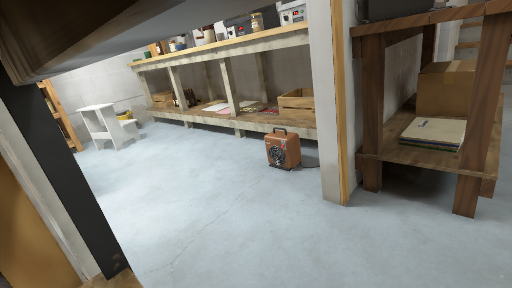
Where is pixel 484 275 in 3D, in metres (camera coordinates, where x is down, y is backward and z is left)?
(0.422, -0.770, -0.733)

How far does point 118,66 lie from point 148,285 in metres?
3.317

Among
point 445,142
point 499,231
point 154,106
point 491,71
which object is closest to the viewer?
point 491,71

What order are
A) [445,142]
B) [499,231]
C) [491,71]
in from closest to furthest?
[491,71] → [499,231] → [445,142]

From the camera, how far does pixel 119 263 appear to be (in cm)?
39.1

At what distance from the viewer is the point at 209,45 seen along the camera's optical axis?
6.599ft

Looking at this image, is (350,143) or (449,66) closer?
(350,143)

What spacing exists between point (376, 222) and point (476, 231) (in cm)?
34.5

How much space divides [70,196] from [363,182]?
124.3 centimetres

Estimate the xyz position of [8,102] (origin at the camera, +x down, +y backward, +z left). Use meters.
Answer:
(-0.048, -0.275, 0.284)

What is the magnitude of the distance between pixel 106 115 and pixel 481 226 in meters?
3.004

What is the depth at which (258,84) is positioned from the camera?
2.681m

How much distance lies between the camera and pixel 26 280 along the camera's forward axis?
34.9cm

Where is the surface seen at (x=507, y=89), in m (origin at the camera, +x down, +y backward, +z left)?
(-0.519, -2.289, -2.397)

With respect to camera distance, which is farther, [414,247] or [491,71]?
[414,247]

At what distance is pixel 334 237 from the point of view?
3.341ft

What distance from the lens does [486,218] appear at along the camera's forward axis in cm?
97.1

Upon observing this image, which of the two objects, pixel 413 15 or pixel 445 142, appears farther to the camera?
pixel 445 142

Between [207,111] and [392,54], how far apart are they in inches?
73.11

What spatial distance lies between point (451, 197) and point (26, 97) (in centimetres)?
147.2

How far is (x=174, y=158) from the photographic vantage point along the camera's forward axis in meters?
2.162

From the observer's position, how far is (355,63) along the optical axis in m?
1.083

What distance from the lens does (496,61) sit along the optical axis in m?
0.761
